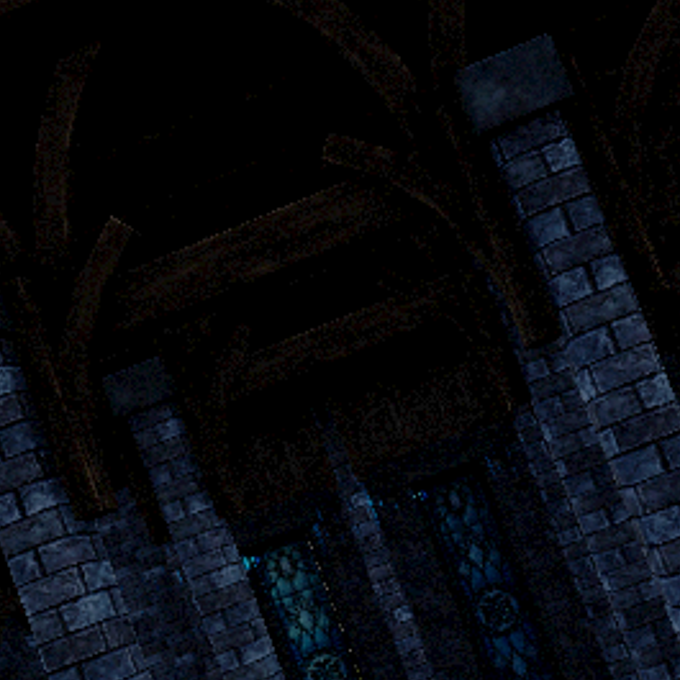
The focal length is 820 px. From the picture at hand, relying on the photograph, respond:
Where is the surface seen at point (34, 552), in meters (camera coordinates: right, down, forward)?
(-1.99, 1.44, 5.44)

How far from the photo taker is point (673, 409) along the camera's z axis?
5017 mm

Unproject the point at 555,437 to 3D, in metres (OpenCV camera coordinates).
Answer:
(2.18, 1.01, 8.05)

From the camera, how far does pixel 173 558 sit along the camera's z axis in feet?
43.3

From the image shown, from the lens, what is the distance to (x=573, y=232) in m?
5.34

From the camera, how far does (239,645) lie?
8.06 metres

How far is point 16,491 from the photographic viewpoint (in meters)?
5.55

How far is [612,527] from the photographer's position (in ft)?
25.4

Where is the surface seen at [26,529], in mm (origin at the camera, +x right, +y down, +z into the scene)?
(-2045, 1289, 5485)

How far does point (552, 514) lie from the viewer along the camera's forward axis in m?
12.3

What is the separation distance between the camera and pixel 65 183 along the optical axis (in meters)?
6.31

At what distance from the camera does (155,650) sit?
42.6ft

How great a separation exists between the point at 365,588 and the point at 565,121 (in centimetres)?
914
